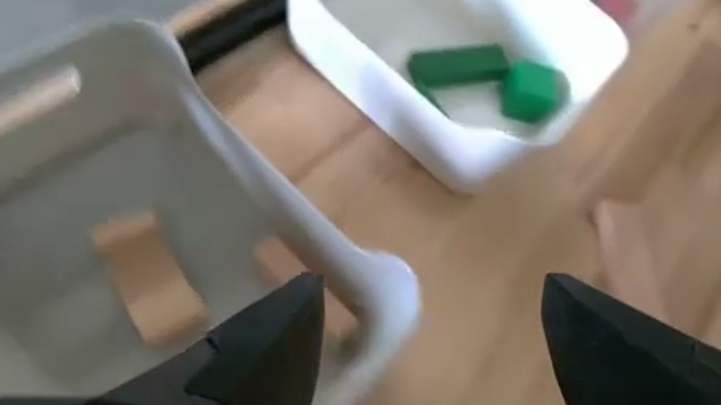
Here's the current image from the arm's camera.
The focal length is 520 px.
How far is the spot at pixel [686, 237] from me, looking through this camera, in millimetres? 370 millimetres
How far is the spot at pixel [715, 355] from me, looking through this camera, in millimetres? 68 millimetres
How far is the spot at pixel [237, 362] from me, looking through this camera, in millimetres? 67 millimetres
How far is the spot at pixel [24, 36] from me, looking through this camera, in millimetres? 1293 millimetres
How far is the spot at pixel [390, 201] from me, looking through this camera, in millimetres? 327 millimetres
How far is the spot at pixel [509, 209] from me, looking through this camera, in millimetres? 344 millimetres
